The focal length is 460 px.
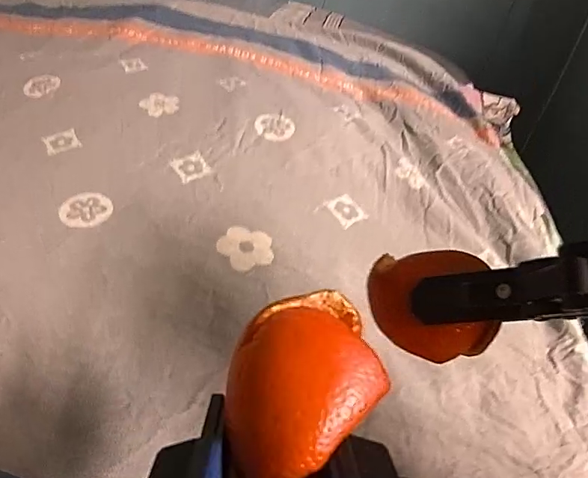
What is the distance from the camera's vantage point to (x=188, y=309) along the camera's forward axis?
30.0 cm

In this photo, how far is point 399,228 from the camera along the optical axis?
442 mm

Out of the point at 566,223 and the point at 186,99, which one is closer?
the point at 186,99

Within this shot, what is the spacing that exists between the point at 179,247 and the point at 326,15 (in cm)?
131.1

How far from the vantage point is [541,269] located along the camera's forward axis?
5.24 inches

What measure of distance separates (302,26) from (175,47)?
301 mm

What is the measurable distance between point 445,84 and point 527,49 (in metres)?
0.958

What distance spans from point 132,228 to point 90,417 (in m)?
0.168

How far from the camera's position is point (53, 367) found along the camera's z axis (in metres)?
0.232

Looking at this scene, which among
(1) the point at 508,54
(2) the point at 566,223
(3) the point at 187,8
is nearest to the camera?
(3) the point at 187,8

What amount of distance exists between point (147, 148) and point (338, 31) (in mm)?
591

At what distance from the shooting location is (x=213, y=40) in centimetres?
68.6

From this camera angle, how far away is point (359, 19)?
59.01 inches

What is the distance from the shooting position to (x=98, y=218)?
34.5cm

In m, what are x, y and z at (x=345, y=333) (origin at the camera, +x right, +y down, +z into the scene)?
(0.013, 0.024, 0.116)

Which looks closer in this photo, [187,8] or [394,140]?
[394,140]

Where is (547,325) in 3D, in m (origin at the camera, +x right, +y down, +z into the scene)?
(0.244, 0.076, 0.388)

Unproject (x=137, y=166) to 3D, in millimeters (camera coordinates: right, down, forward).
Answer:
(-145, -70, 410)

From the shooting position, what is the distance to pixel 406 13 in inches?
57.13

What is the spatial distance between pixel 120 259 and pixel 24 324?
0.089 metres

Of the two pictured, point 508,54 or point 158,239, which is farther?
point 508,54

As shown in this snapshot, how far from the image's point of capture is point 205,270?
1.091 ft

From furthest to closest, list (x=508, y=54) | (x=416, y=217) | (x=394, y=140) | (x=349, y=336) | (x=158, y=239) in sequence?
(x=508, y=54) > (x=394, y=140) > (x=416, y=217) > (x=158, y=239) > (x=349, y=336)
